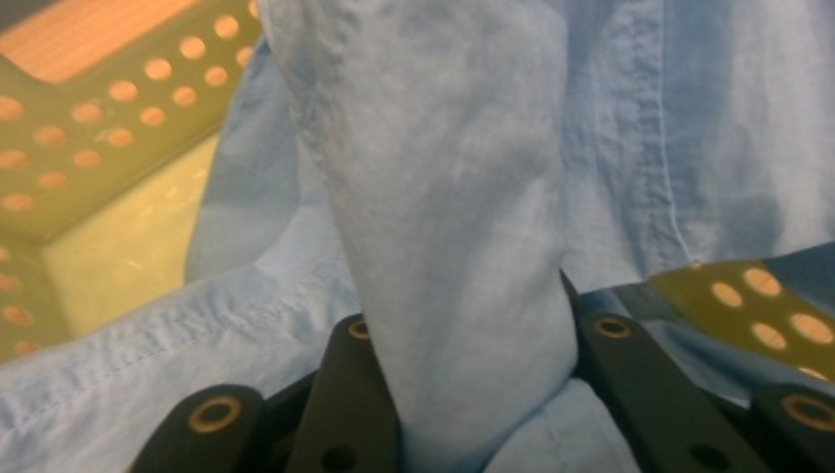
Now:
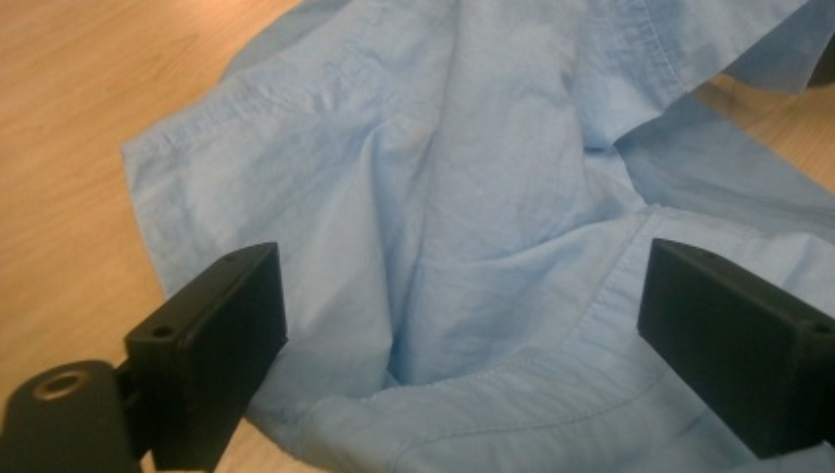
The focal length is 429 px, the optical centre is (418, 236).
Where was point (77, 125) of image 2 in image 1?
out of view
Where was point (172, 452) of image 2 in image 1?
on the gripper
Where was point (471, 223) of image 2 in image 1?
out of view
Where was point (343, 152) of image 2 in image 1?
out of view
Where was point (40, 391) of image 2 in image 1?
on the gripper
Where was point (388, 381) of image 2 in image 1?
out of view
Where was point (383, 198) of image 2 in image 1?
out of view
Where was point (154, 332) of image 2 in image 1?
on the gripper
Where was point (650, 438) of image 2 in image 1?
out of view
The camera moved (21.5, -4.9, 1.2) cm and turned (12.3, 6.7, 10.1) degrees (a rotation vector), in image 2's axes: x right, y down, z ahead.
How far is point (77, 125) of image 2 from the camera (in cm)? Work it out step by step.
Match in image 1: out of view, so can't triangulate
Depth by eye: about 23.0 cm
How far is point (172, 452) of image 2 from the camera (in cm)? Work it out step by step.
Match in image 1: it moves with the camera, so can't triangulate
Depth by eye: about 6.6 cm
